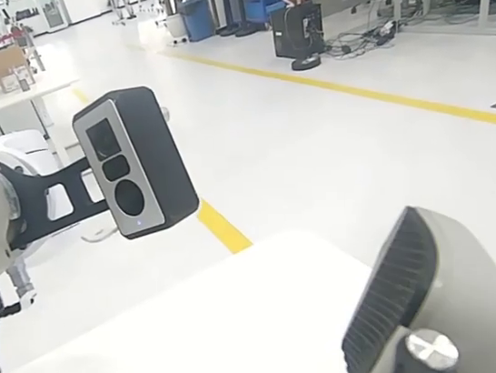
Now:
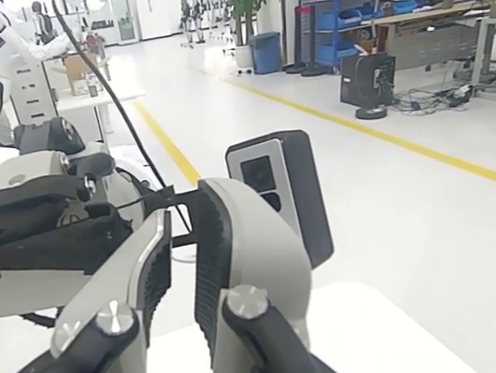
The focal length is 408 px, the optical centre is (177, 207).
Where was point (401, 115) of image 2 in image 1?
[334, 61]
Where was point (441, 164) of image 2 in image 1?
[377, 102]
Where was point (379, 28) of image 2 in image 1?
out of view
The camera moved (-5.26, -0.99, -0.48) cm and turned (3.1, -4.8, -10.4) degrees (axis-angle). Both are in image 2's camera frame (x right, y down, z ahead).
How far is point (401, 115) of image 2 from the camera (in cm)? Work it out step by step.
Match in image 1: (334, 61)
Lens distortion: small
Without the rotation = (334, 61) rotated by (-3.1, 4.8, 10.4) degrees = (394, 114)
Parallax in x = 394 − 401 = -7 px, too small to triangulate
Depth ≈ 334.9 cm
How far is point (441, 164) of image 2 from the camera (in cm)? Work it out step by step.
Match in image 1: (377, 102)
Lens distortion: small
Without the rotation = (377, 102) rotated by (-3.1, 4.8, 10.4) degrees = (433, 163)
Parallax in x = 433 − 441 = -8 px, too small to triangulate
Depth ≈ 248.0 cm
